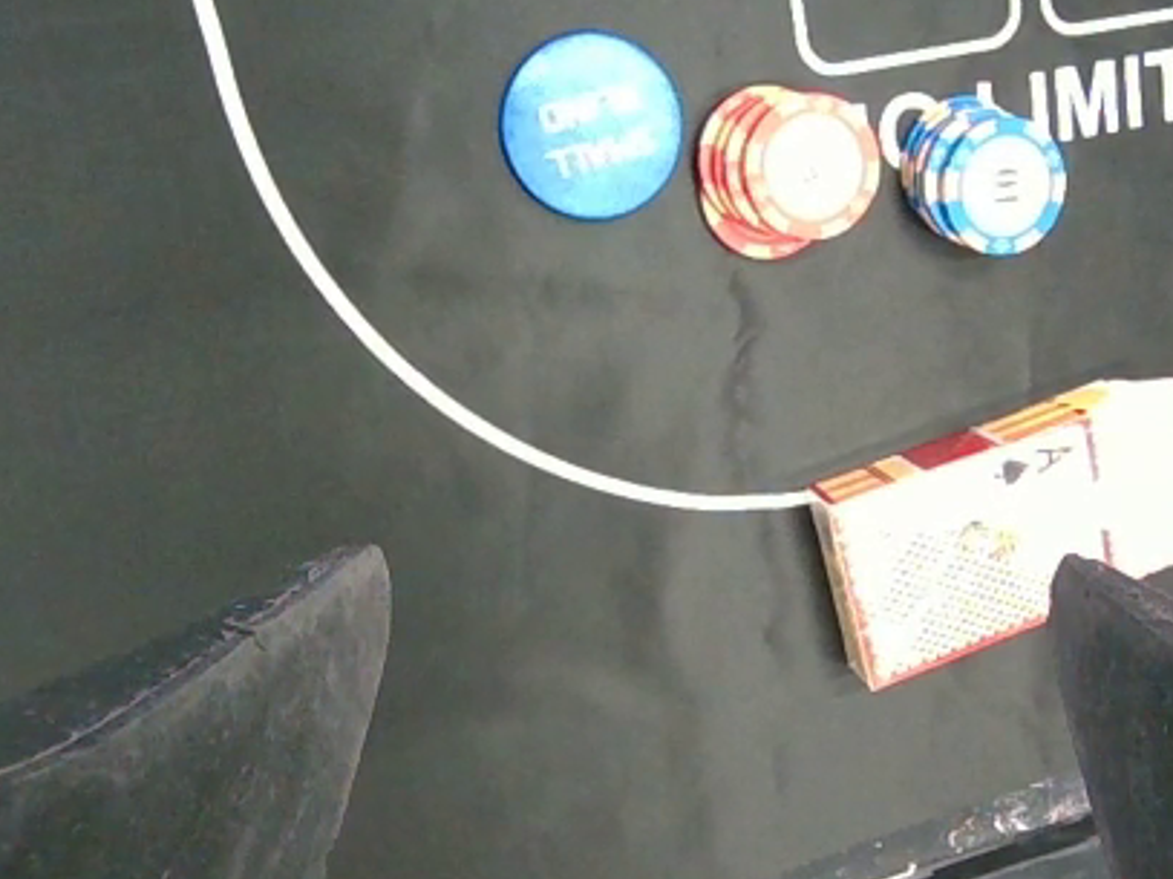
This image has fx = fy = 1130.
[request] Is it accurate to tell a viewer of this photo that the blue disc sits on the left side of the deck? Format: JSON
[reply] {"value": "yes"}
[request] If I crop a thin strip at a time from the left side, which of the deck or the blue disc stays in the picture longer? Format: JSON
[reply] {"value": "the deck"}
